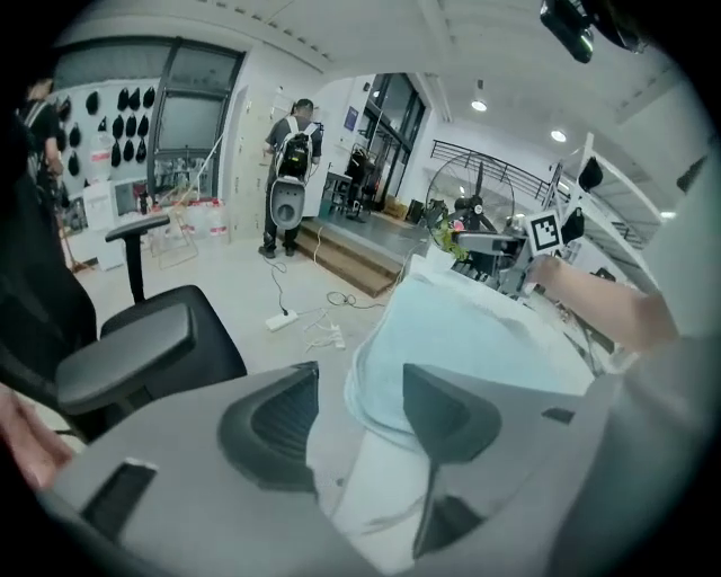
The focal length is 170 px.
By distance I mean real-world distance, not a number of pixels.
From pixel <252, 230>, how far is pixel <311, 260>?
95.5 cm
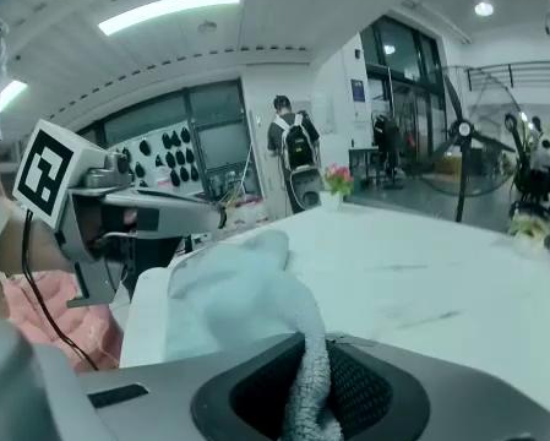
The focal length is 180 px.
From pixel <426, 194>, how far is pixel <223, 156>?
338.4 cm
